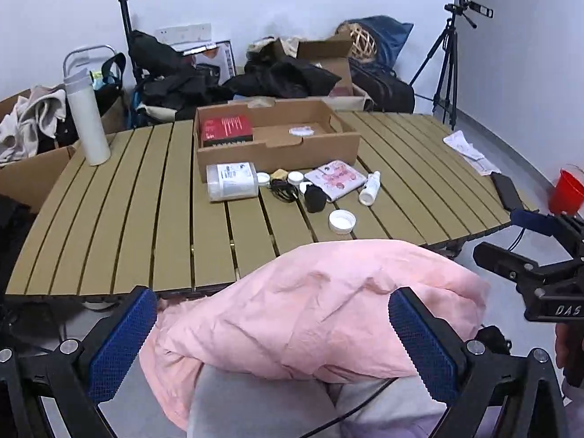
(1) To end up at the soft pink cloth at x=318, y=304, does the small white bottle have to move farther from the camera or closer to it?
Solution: Closer
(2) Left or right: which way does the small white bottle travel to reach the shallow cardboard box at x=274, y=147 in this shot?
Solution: Left
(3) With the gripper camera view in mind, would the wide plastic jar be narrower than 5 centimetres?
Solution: No
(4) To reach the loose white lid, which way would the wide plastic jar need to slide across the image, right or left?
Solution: Right
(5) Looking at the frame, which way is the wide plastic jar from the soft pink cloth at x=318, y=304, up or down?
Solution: Up
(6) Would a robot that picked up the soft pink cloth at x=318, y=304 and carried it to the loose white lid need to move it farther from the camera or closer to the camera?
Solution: Farther
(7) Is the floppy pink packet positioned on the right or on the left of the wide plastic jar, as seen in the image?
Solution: Right
